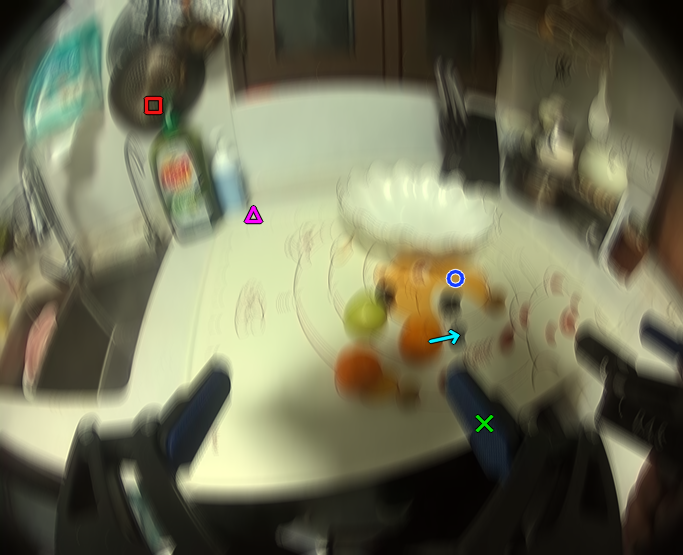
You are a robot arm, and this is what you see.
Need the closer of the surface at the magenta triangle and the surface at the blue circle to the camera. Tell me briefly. the surface at the blue circle
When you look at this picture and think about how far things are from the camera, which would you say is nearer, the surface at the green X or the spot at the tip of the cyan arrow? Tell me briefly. The surface at the green X, it seems.
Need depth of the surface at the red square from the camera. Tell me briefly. 0.319 meters from the camera.
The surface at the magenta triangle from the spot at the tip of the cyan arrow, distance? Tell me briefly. It's about 0.461 meters.
